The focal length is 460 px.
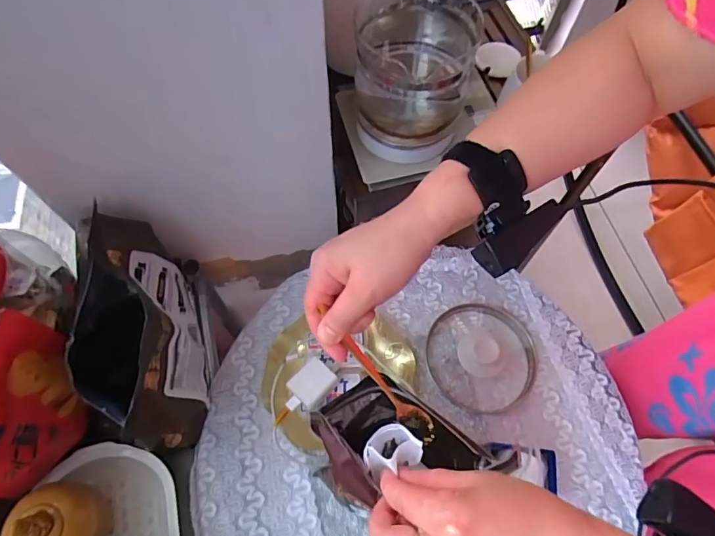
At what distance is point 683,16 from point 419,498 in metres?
0.329

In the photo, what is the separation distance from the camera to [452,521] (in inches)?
10.08

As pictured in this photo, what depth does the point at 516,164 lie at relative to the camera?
1.049ft

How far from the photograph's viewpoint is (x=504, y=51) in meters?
0.787

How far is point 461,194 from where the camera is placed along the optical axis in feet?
1.042

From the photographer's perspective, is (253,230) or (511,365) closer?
(511,365)

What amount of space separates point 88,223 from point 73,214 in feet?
0.155

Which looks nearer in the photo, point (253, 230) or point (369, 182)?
point (369, 182)

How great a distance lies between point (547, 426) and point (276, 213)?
490 millimetres

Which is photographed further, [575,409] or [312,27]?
[575,409]

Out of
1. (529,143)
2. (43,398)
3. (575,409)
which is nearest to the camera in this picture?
(529,143)

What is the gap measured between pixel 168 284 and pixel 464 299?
42.3 centimetres

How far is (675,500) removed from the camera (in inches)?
11.31

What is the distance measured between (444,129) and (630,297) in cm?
92.5

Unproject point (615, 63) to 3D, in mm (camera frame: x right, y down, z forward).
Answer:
(175, -139, 311)

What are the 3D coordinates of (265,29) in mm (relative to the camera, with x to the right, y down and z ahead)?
(-87, -226, 437)

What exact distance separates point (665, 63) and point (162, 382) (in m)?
0.529

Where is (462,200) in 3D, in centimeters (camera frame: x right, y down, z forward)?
(7.3, -4.7, 32.0)

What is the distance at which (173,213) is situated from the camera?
642mm

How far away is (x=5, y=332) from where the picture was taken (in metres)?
0.444

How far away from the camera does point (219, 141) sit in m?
0.576

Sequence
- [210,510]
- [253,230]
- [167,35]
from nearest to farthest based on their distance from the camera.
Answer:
[167,35] → [210,510] → [253,230]

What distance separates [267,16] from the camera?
0.422m
